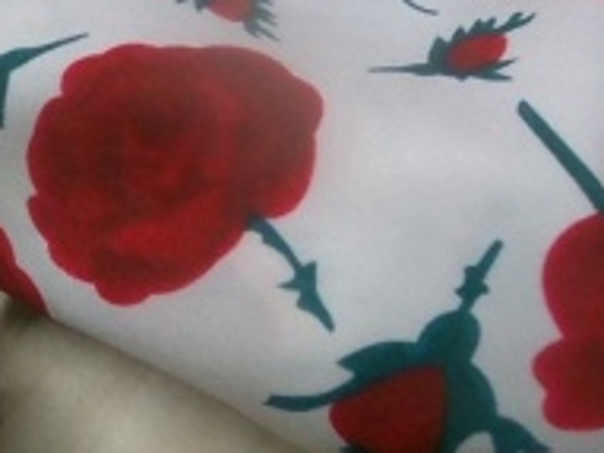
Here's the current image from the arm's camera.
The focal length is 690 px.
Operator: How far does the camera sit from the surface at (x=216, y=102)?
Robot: 7.9 cm
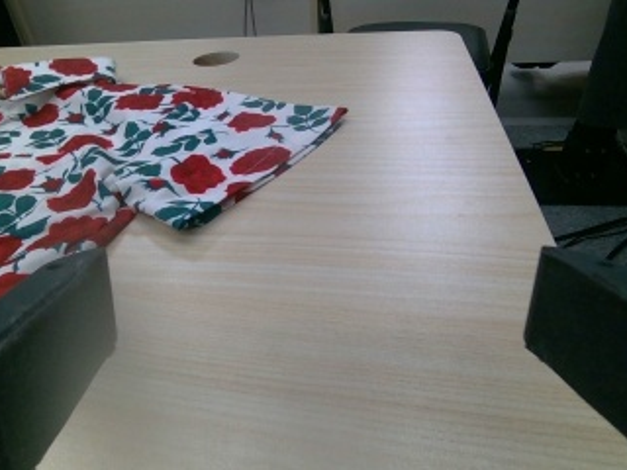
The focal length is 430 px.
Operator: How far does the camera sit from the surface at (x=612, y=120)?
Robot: 118.7 cm
